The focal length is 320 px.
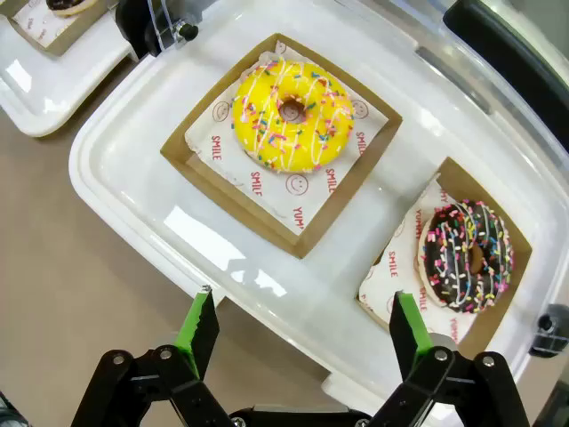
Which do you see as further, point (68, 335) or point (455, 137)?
point (455, 137)

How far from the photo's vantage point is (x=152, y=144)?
0.24 m

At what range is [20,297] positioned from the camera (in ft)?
0.73

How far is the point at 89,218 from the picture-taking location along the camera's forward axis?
9.43 inches

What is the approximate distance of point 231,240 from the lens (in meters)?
0.24

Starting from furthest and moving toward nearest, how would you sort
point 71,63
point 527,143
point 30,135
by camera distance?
1. point 527,143
2. point 71,63
3. point 30,135

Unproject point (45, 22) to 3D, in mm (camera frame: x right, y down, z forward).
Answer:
(-283, -234, 251)

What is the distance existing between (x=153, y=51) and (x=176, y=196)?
12.4 centimetres

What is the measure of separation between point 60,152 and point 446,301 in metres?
0.36

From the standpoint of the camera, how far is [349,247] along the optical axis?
25.3cm

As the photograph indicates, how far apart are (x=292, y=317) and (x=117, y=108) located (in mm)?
219

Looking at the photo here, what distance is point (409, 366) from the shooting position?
4.32 inches

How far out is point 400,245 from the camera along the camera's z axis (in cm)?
23.8

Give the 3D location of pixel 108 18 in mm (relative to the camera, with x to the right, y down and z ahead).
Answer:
(-188, -215, 257)

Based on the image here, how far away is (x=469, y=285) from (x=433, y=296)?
31 millimetres

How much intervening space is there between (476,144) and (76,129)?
1.281 ft

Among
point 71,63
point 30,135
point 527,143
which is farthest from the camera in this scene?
point 527,143

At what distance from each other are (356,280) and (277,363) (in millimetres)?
92

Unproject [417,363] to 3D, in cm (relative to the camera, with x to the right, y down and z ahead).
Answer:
(4.7, 5.1, 10.0)

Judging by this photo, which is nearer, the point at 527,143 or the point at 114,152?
the point at 114,152

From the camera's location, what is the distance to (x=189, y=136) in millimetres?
237

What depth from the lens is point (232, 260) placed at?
0.24 m
